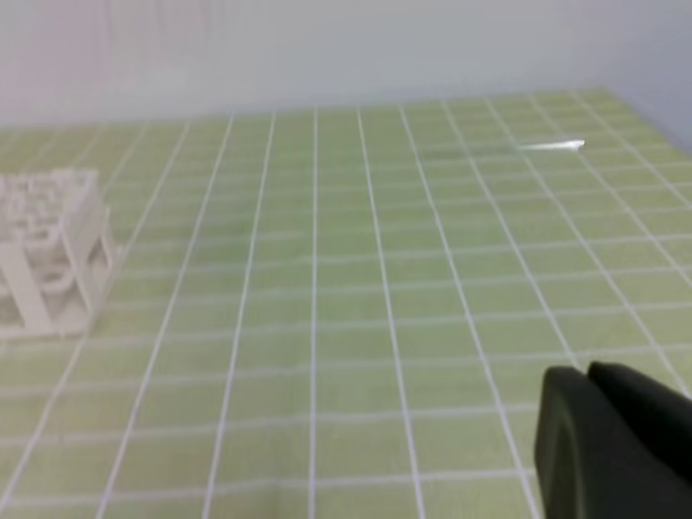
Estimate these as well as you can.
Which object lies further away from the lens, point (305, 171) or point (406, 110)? point (406, 110)
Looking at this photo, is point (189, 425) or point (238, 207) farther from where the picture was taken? point (238, 207)
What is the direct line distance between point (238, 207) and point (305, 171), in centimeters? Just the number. 8
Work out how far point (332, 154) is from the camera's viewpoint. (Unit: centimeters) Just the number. 62
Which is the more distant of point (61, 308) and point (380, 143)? point (380, 143)
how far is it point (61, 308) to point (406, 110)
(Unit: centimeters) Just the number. 44
